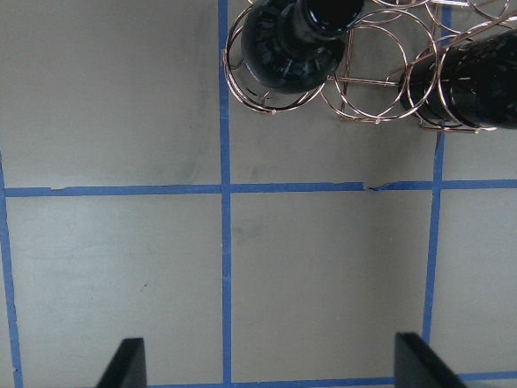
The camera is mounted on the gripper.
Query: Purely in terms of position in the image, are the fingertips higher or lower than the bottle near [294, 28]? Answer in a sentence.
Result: In the image, the fingertips appear lower than the bottle near [294, 28].
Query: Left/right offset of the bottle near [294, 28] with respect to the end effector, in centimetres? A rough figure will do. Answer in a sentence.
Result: The lateral shift required before the jaws line up with the bottle near [294, 28] is 2 centimetres right.
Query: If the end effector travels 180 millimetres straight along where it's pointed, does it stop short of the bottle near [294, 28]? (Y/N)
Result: N
